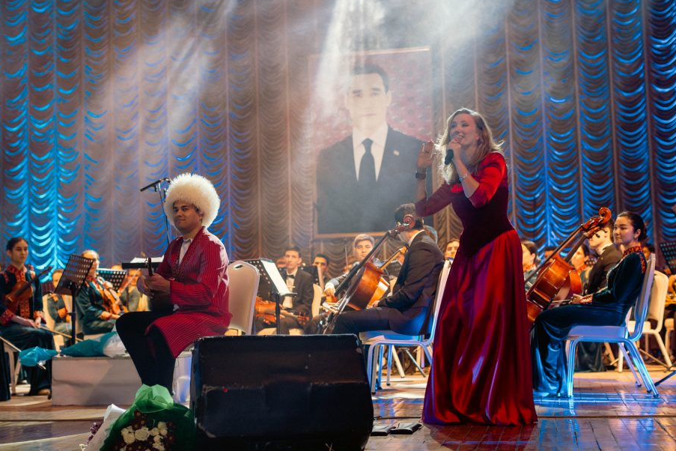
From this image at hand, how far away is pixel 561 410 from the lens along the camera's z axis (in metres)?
4.16

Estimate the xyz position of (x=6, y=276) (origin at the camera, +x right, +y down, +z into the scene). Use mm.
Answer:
(-2718, 420, 6453)

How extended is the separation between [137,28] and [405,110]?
4726mm

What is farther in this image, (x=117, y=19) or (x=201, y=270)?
(x=117, y=19)

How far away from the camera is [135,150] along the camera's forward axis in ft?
42.3

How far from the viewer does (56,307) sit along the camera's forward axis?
27.4 feet

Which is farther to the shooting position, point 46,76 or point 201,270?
point 46,76

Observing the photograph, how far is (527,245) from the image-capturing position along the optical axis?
8.49 meters

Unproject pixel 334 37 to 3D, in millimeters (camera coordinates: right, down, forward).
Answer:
(-60, -3004, 12607)

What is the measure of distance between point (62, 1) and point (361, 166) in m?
5.90

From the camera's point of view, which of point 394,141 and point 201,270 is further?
point 394,141

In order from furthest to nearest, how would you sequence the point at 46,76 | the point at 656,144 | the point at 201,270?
the point at 46,76
the point at 656,144
the point at 201,270

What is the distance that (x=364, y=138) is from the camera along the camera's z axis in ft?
40.3

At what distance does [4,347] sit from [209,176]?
261 inches

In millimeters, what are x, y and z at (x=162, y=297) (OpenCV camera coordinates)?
(-931, 380, 4194)

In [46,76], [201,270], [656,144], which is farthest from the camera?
[46,76]

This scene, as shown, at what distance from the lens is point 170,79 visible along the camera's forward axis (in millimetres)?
12928

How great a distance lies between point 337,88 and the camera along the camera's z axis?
12449mm

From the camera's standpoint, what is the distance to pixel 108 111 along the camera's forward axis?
1304 centimetres

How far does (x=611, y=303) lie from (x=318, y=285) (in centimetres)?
347

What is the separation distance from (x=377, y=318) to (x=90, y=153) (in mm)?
9202

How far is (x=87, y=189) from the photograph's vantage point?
1290 centimetres

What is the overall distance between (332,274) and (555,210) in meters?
3.45
